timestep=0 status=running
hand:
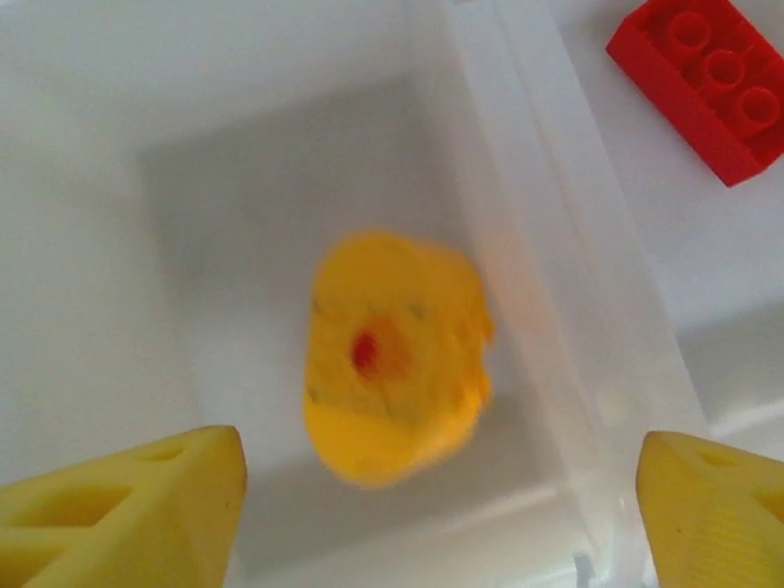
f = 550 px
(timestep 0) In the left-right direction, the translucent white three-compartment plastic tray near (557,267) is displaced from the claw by two centimetres right.
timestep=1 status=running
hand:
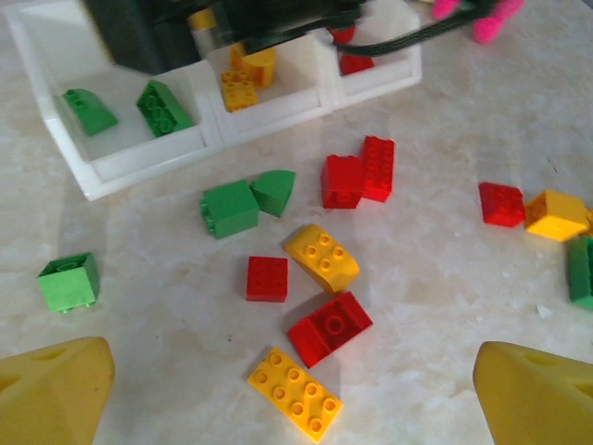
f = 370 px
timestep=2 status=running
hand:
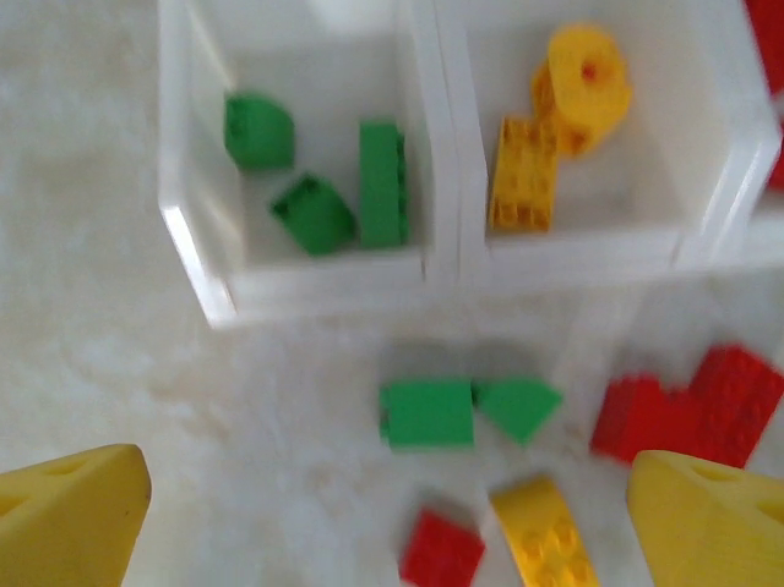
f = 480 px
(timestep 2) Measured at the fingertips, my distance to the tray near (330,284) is fourteen centimetres.
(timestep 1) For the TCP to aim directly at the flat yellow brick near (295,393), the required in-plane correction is zero centimetres right and fifteen centimetres down.
